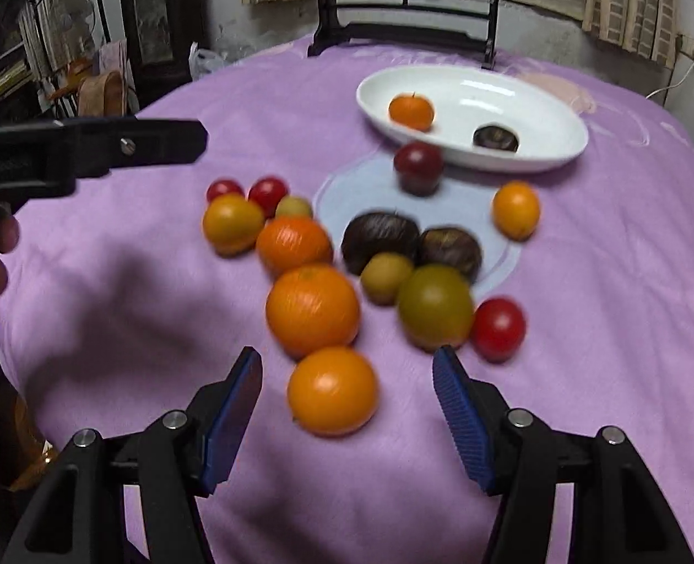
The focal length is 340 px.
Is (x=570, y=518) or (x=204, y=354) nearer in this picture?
(x=570, y=518)

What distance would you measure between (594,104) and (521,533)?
59.1 centimetres

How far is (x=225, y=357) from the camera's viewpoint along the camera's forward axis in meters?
0.169

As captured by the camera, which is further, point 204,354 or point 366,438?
point 204,354

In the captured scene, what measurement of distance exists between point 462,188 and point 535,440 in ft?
0.747

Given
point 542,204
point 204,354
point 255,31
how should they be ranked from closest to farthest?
point 204,354 → point 542,204 → point 255,31

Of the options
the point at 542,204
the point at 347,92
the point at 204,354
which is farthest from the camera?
the point at 347,92

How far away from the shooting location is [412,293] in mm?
154

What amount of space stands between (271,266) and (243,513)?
0.125m

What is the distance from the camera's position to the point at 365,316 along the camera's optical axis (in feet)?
0.599

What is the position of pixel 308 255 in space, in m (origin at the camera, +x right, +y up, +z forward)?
(-0.020, 0.014, 0.172)

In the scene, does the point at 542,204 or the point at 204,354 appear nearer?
the point at 204,354

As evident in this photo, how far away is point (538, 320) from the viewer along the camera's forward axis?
172 millimetres

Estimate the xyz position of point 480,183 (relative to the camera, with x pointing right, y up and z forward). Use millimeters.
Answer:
(111, 82, 259)

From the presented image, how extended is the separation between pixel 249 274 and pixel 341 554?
6.50 inches

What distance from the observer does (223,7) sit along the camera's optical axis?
1.162m

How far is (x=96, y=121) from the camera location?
76 millimetres

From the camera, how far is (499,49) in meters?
0.561

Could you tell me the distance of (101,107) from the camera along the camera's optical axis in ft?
4.256

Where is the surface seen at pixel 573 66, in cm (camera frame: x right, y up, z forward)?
(79.0, 73.7, 79.7)

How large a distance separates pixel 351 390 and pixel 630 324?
0.179m

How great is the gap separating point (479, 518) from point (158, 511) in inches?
4.73

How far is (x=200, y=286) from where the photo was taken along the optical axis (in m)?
0.202
